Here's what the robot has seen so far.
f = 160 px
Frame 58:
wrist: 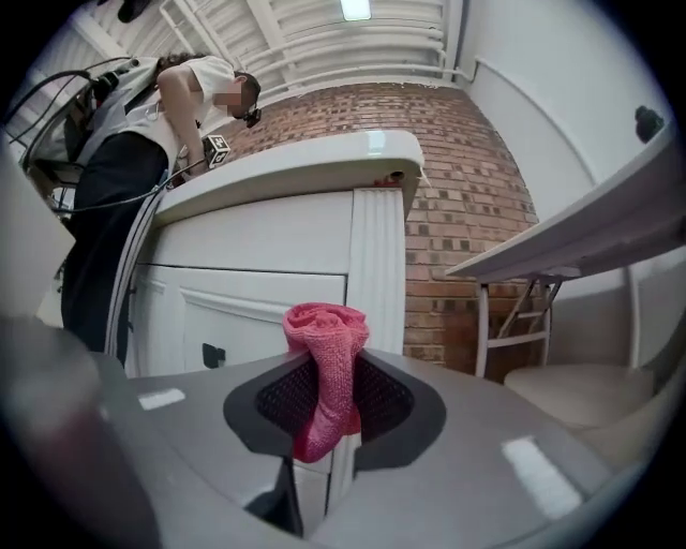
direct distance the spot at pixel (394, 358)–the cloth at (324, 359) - 4 centimetres
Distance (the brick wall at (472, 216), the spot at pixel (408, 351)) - 64 centimetres
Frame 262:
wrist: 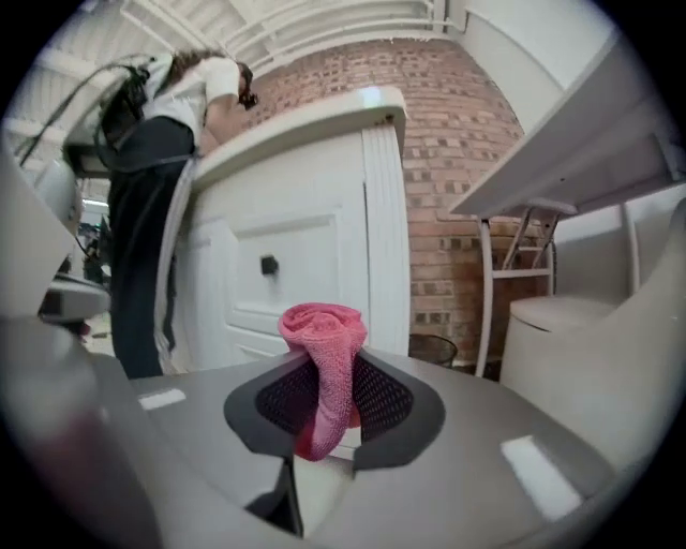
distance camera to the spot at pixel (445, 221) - 60 centimetres
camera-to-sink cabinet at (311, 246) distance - 24 centimetres
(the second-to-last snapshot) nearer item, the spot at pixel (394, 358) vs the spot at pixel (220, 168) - The spot at pixel (394, 358)
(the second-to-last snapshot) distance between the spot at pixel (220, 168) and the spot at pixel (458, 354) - 83 centimetres
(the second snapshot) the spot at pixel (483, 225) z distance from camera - 46 centimetres
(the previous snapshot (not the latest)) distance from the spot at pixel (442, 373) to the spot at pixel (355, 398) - 6 centimetres
